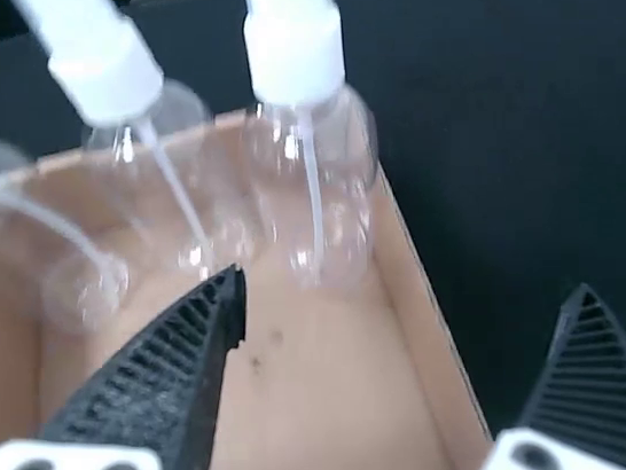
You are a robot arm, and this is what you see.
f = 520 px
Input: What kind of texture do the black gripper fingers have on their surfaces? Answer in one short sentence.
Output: They have rows of raised ridges.
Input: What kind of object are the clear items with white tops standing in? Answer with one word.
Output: Box
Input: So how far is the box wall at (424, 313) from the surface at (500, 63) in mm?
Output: 160 mm
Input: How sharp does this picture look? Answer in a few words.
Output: Rather soft and blurry.
